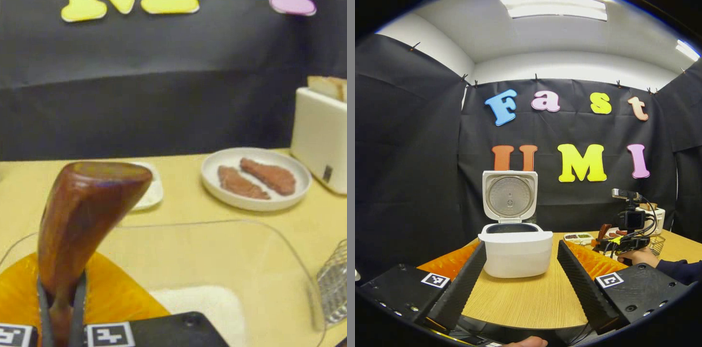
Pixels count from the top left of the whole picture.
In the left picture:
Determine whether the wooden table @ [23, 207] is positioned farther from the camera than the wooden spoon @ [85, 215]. yes
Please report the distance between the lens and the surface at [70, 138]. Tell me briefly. The camera depth at the surface at [70, 138] is 63.1 cm.
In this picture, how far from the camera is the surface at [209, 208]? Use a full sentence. The estimated depth of the surface at [209, 208] from the camera is 42.9 cm.
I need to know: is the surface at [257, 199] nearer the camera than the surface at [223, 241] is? no
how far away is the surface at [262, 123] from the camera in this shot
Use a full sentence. From the lens, the surface at [262, 123] is about 72.7 cm away.
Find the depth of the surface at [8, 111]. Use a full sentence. The camera is separated from the surface at [8, 111] by 54.5 cm.
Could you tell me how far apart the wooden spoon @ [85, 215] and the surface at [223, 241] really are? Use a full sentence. The distance of the wooden spoon @ [85, 215] from the surface at [223, 241] is about 30.4 cm.
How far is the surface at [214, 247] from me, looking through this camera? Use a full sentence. Seen from the camera, the surface at [214, 247] lies at a depth of 34.1 cm.
